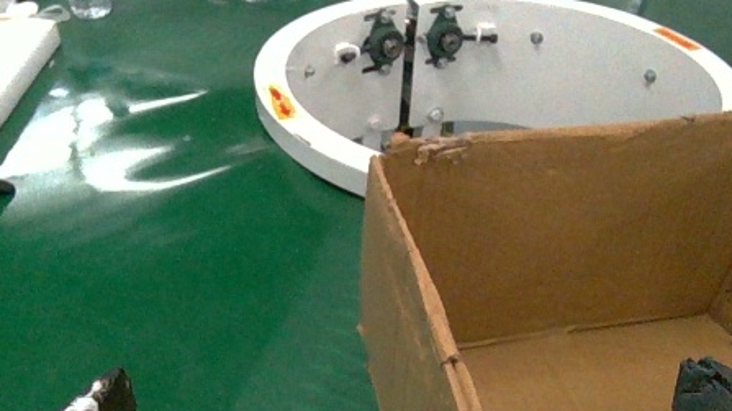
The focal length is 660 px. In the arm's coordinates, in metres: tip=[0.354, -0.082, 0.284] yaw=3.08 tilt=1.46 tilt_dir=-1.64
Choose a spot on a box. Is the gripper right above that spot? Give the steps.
Box: at (549, 266)
Going straight down, the gripper lands: below the picture
Offset right in the picture ≈ 0.142 m
Offset up in the picture ≈ 0.306 m
Picture right, in the arm's axes = (cos(yaw), sin(yaw)) = (cos(3.08), sin(3.08)) = (-0.998, 0.062)
Picture up, in the arm's axes = (-sin(yaw), cos(yaw)) = (-0.062, -0.998)
Move = offset right * picture right + offset up * picture up = 0.142 * (-0.998, 0.062) + 0.306 * (-0.062, -0.998) = (-0.161, -0.297) m
Target = tip + move = (0.354, -0.082) + (-0.161, -0.297) = (0.193, -0.379) m
Distance to move = sqrt((-0.161)^2 + (-0.297)^2) = 0.338 m
Lined up (within 0.02 m)? 0.338 >= 0.02, so no
